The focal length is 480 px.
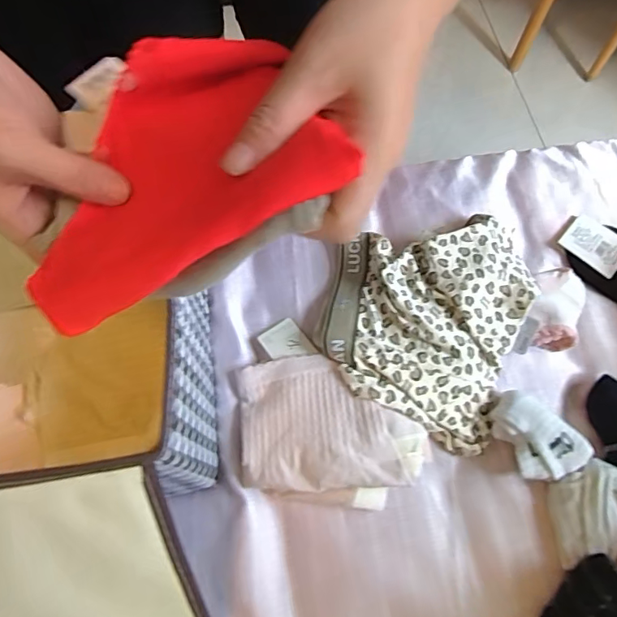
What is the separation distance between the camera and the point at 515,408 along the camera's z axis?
40.2cm

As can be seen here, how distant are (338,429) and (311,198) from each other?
0.869ft

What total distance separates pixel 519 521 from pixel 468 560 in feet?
0.172

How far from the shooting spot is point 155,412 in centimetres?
39.3

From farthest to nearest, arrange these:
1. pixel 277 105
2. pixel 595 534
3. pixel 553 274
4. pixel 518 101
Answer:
pixel 518 101 > pixel 553 274 > pixel 595 534 > pixel 277 105

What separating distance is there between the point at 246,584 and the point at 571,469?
0.275 m

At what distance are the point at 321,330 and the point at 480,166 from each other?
0.910ft

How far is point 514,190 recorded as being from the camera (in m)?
0.514

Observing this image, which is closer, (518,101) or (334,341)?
(334,341)

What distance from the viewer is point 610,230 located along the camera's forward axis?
0.477 metres

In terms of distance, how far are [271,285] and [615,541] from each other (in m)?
0.365

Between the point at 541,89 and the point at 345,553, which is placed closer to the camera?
the point at 345,553

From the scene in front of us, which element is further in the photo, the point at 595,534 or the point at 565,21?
the point at 565,21

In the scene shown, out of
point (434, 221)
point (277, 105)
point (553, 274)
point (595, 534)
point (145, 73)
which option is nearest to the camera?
point (277, 105)

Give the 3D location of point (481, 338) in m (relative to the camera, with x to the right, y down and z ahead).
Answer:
(0.158, 0.026, 0.430)

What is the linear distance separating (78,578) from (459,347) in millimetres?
323

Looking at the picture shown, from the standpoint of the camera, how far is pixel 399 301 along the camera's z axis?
440 mm

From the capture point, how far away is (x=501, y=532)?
1.329 ft

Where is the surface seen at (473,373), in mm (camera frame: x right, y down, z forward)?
(149, 57, 426)

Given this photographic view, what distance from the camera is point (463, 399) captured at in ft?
1.398

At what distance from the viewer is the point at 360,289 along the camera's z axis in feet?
1.505

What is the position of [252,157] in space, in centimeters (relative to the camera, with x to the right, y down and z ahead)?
(-2.3, -6.5, 20.1)

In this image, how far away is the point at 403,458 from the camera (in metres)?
0.407
